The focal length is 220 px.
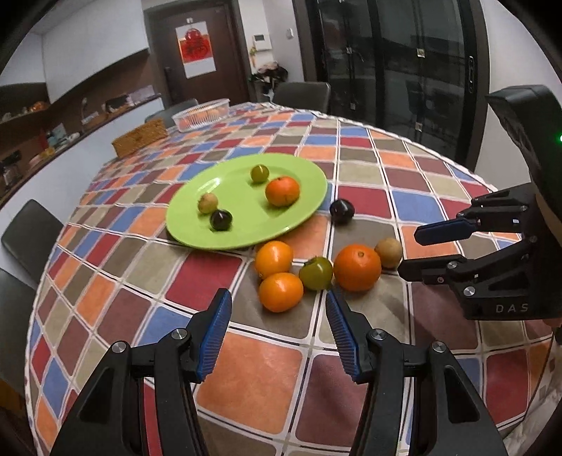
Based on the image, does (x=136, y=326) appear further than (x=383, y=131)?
No

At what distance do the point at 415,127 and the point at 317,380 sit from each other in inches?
58.55

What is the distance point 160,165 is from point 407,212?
0.562 m

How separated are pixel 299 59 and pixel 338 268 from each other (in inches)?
83.28

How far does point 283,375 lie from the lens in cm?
13.0

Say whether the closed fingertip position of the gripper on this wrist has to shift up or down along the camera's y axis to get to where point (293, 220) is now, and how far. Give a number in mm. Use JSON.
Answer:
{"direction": "up", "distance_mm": 53}

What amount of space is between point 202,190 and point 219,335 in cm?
26.5

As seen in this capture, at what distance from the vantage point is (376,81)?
1.078m

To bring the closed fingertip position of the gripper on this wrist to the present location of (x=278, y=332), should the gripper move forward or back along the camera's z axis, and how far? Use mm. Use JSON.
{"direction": "forward", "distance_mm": 25}

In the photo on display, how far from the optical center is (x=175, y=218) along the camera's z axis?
0.839 ft

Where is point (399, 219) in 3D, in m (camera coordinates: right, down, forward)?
(0.141, -0.023, 0.225)

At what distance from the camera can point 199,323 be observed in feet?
0.285

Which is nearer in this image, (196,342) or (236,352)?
(196,342)

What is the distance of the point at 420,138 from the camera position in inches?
41.56

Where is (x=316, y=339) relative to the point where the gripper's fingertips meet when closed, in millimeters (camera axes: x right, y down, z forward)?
(28, 41, 16)

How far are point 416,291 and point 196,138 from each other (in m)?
0.706

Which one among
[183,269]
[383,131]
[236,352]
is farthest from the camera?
[383,131]

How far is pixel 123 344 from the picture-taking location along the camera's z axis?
0.063 meters

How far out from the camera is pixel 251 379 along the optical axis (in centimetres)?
13.0

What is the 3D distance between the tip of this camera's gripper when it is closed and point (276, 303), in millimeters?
27

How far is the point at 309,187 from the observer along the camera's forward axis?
0.265 metres

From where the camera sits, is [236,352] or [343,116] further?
[343,116]

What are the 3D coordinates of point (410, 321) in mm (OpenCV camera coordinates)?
(105, 66, 141)

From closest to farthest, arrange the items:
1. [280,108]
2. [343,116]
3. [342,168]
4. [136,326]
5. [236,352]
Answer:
[236,352], [136,326], [342,168], [280,108], [343,116]

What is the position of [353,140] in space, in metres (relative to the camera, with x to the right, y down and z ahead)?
(0.164, -0.214, 0.417)

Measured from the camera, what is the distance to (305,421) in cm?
10.3

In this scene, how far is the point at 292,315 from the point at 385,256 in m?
0.093
